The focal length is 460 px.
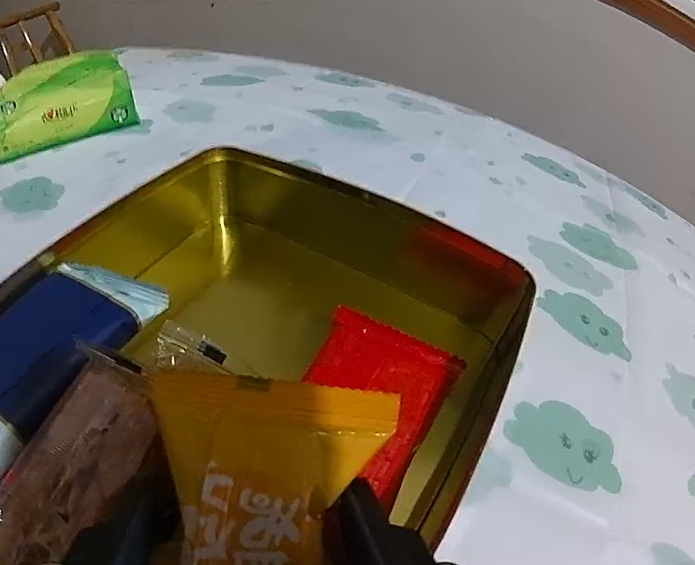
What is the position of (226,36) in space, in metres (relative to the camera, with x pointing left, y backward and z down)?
(0.312, -1.193, -0.752)

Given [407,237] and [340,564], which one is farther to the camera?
[407,237]

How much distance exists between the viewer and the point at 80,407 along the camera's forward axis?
11.3cm

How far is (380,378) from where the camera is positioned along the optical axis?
0.179 meters

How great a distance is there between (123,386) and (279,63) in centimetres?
51.8

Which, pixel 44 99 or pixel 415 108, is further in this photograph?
pixel 415 108

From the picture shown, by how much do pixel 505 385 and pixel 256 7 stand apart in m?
1.296

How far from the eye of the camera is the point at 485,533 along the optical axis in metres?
0.150

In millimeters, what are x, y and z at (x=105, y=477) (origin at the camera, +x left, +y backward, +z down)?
(64, -102, 52)

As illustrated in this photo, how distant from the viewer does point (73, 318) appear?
140mm

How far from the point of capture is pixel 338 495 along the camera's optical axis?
97 mm

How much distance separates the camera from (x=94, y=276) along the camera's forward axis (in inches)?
6.20

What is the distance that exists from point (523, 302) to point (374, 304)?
7.6cm

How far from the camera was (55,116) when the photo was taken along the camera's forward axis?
0.311 metres

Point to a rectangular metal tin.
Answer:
(501, 328)

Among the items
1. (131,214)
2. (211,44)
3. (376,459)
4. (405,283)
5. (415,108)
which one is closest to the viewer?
(376,459)

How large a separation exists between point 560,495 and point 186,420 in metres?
0.158

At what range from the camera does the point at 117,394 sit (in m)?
0.118
